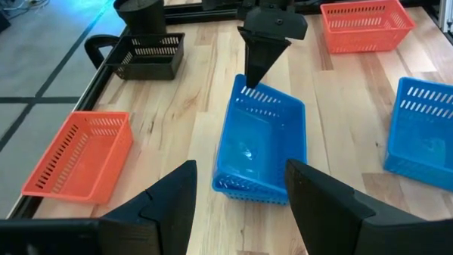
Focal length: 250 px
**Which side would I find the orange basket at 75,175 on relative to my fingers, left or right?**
Left for the orange basket at 75,175.

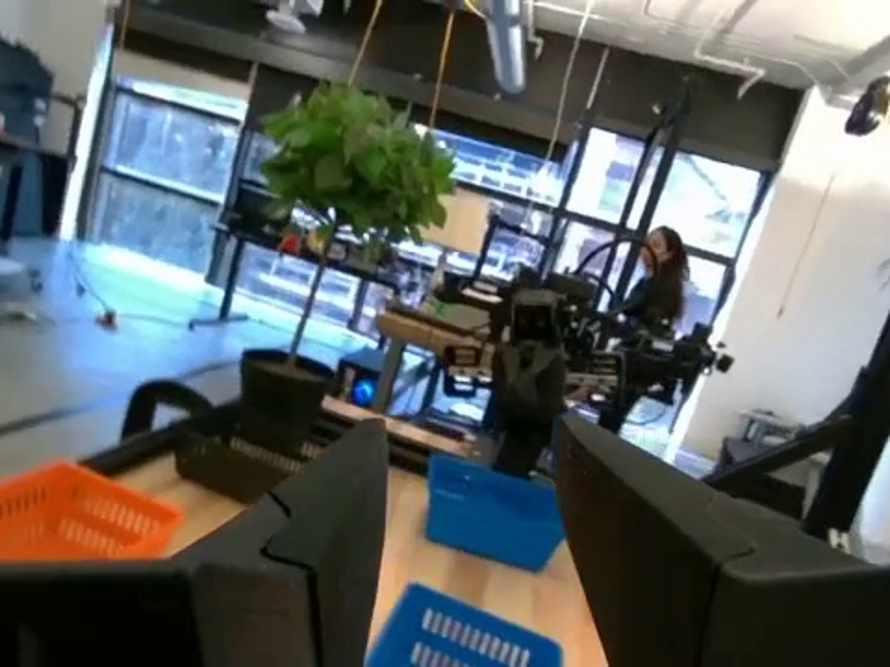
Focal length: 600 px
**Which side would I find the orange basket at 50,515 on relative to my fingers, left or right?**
Left for the orange basket at 50,515.

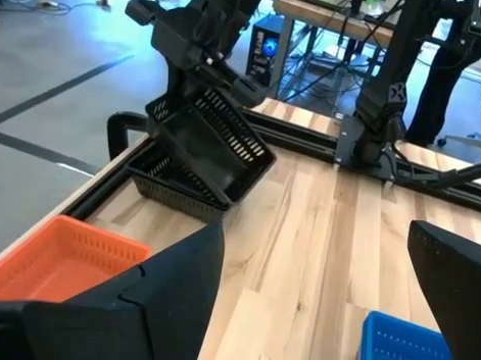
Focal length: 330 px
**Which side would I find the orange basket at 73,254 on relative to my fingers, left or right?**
Left for the orange basket at 73,254.

